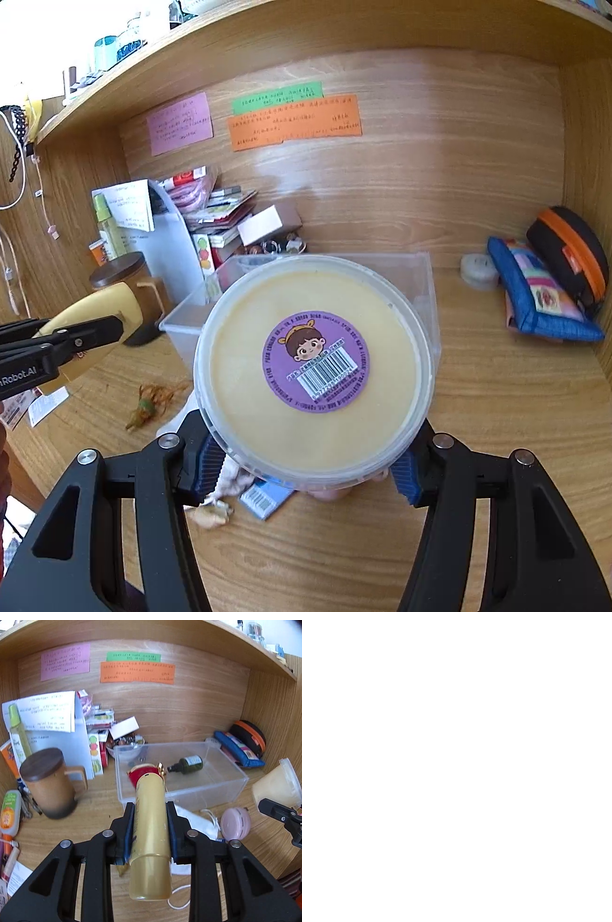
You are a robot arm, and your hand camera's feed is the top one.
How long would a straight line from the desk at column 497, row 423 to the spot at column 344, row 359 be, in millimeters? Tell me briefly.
Somewhere around 217mm.
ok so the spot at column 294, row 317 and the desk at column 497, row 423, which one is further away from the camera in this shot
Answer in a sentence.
The desk at column 497, row 423 is further.
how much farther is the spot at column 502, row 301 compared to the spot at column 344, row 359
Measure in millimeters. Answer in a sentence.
It's 263mm farther away.
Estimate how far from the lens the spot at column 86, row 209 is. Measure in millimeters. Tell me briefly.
Roughly 406mm from the viewpoint.
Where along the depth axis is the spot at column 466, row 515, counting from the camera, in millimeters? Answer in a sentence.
The camera is 45mm from the spot at column 466, row 515.
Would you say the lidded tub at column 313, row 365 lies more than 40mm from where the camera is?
Yes
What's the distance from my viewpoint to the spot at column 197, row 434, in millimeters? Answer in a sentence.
Its depth is about 77mm.
